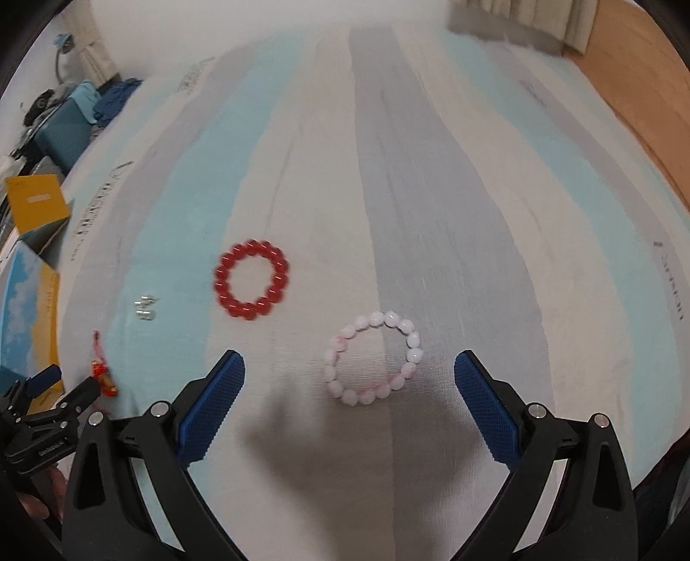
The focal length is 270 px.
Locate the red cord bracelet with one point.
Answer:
(104, 371)

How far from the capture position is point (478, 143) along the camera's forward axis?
1.053 ft

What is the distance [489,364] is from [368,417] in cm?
10.3

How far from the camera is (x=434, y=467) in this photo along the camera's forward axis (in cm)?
15.4

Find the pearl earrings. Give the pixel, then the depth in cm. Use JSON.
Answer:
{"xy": [145, 307], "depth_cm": 21.5}

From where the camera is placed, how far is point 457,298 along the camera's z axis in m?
0.21

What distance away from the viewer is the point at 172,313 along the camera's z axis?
0.702 ft

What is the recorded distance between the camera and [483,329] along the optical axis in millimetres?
198

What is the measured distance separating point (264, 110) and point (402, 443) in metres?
0.52

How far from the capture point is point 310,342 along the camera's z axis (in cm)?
19.9

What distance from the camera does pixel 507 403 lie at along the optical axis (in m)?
0.07

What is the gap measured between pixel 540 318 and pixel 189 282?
13.24 inches

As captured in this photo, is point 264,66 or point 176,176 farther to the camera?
point 264,66

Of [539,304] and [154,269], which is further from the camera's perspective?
[154,269]

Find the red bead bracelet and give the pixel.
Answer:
(252,281)

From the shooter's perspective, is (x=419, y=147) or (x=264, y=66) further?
(x=264, y=66)

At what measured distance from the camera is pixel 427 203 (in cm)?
26.2

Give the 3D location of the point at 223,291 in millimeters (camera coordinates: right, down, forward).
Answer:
(-115, 9, 217)

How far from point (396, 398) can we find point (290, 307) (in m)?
0.11

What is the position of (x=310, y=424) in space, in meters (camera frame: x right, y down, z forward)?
(-0.030, 0.104, 0.172)

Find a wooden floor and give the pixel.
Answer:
(638,86)

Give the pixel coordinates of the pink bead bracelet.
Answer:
[374, 358]
